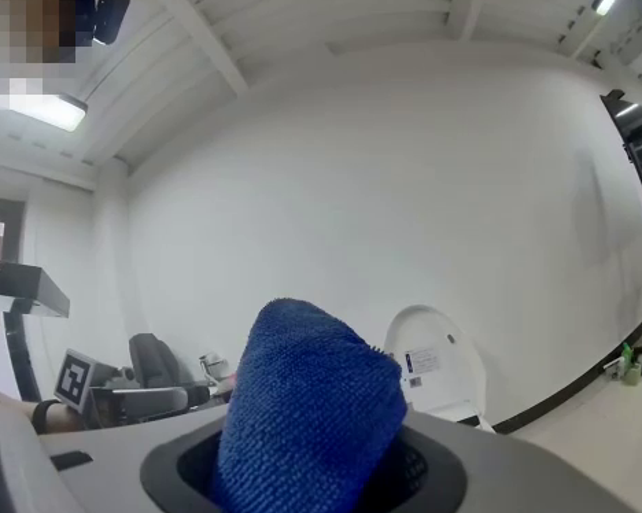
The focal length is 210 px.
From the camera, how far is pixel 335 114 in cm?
111.6

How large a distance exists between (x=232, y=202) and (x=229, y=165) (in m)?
0.261

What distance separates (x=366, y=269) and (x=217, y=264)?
0.812m

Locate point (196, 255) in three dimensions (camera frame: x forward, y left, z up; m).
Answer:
(1.133, 0.746, 0.021)

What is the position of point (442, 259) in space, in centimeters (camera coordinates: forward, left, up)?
(89.0, -55.5, -0.4)

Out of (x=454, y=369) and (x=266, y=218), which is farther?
(x=266, y=218)

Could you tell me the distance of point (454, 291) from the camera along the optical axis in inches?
33.61

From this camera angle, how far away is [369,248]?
95.4 centimetres

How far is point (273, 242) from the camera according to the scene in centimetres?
104.8

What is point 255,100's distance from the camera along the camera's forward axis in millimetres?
1254

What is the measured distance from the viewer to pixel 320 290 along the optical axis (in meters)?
0.963

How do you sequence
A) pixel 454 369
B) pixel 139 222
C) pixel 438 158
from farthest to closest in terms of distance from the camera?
pixel 139 222
pixel 438 158
pixel 454 369

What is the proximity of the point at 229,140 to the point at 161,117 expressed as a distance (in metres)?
0.718

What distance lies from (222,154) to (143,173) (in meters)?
0.860

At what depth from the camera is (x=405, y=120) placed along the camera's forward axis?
1045 millimetres

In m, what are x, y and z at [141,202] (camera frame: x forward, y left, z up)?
(1.312, 1.392, 0.480)

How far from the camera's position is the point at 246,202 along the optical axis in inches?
43.88

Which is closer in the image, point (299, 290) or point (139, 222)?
point (299, 290)

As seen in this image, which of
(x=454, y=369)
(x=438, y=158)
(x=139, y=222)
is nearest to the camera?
(x=454, y=369)

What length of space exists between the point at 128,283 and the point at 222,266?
0.852 metres

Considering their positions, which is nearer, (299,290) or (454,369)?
(454,369)

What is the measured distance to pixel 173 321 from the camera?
1111 millimetres

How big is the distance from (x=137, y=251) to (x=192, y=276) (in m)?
0.649
